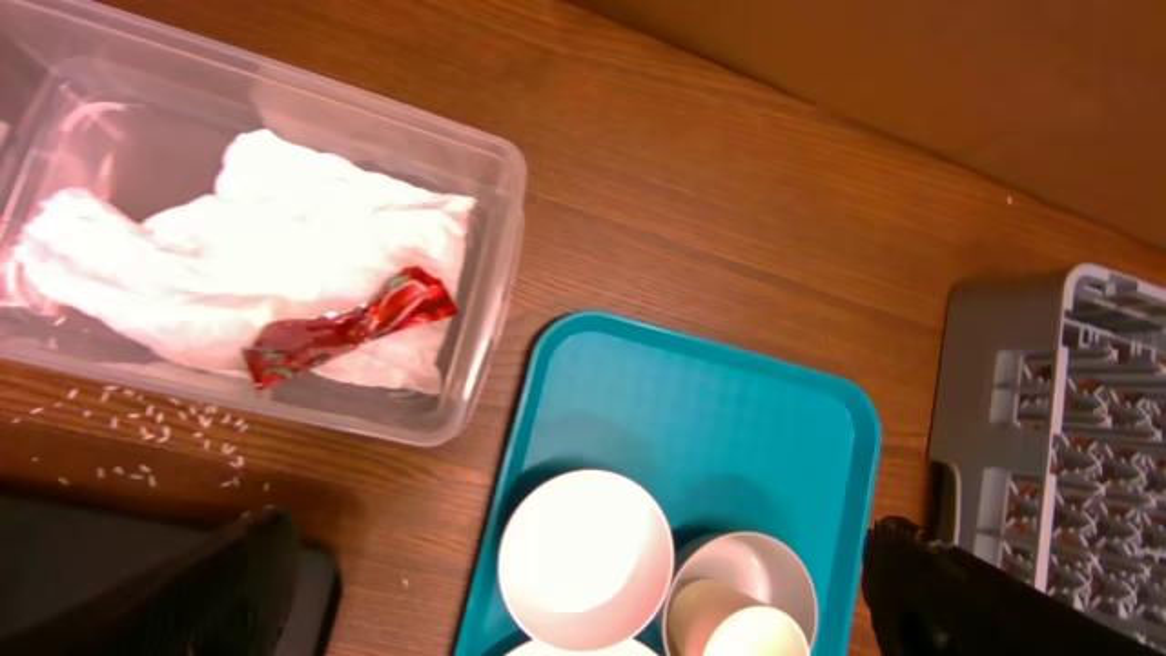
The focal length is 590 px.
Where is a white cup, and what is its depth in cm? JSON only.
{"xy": [585, 549], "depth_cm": 41.9}
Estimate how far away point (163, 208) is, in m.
0.395
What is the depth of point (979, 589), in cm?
7.0
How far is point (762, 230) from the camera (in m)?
0.503
